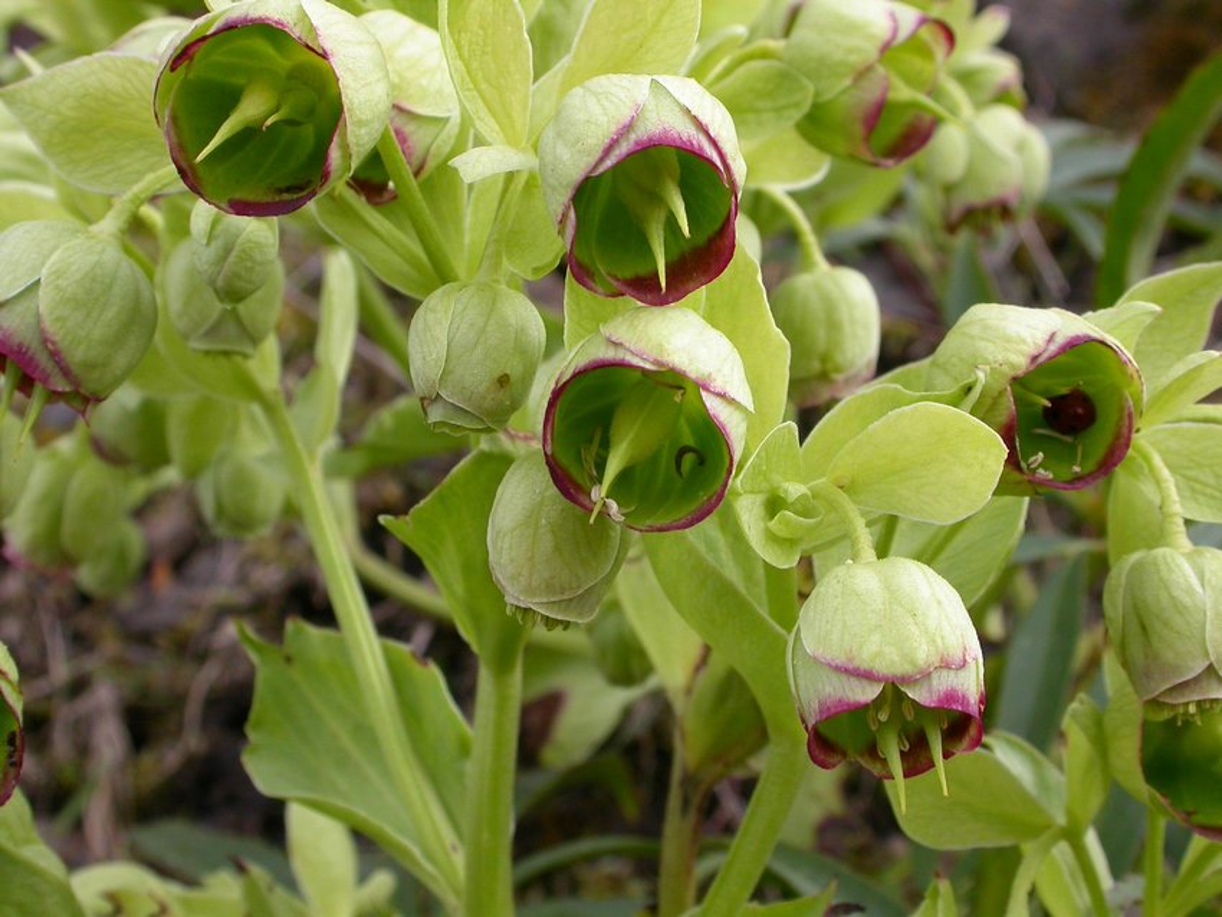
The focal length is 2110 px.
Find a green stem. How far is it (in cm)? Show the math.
Location: (416, 207)
Edges: (383, 131), (450, 280)
Span in the image = sqrt((450 - 383)**2 + (280 - 131)**2) = 163 px
Actual span ~ 1.8 cm
Depth = focal length * actual span / span in the image = 2110 * 1.8 / 163 = 23.3 cm
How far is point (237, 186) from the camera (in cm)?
22.2
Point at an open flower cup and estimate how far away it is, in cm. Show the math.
Location: (887, 669)
Edges: (861, 562), (902, 798)
Span in the image = sqrt((902 - 861)**2 + (798 - 562)**2) = 240 px
Actual span ~ 2.4 cm
Depth = focal length * actual span / span in the image = 2110 * 2.4 / 240 = 21.1 cm
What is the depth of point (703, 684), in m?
0.293
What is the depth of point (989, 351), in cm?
22.3
